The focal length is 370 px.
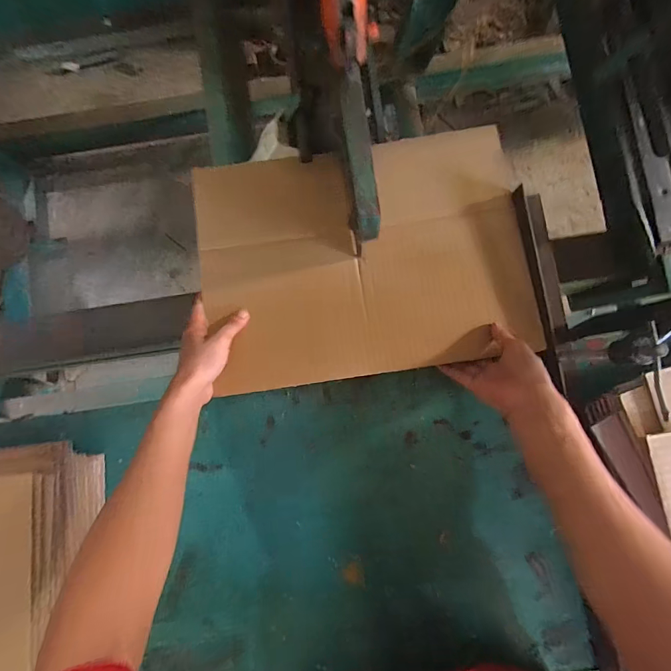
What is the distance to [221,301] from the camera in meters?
0.499

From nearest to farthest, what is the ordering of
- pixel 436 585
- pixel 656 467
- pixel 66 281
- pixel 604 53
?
pixel 656 467, pixel 436 585, pixel 604 53, pixel 66 281

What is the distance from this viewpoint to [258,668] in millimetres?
487

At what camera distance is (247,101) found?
2.475ft

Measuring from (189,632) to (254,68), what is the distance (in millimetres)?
941

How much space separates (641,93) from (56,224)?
168.9 cm

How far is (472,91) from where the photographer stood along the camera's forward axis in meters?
1.370

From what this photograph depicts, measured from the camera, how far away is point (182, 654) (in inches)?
19.29

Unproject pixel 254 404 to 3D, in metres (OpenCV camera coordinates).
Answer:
(-0.111, 0.095, 0.513)

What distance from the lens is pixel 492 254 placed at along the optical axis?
496 millimetres

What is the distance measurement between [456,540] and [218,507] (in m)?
0.324

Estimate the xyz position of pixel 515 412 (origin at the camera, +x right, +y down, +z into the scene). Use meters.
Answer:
(0.192, 0.082, 0.397)

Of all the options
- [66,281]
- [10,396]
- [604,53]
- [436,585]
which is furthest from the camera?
[66,281]

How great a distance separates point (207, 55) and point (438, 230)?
0.538 metres

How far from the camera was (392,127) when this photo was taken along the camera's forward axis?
4.384 feet

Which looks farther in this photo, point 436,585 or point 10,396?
point 10,396

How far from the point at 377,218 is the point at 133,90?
1.658 m

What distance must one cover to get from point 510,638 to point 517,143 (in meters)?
1.512

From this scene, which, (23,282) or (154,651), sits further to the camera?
(23,282)

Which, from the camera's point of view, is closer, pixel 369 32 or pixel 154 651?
pixel 369 32

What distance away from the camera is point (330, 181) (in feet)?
1.677

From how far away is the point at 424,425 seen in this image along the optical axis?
504 millimetres

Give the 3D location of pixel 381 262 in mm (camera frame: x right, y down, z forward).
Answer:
(62, -100, 508)
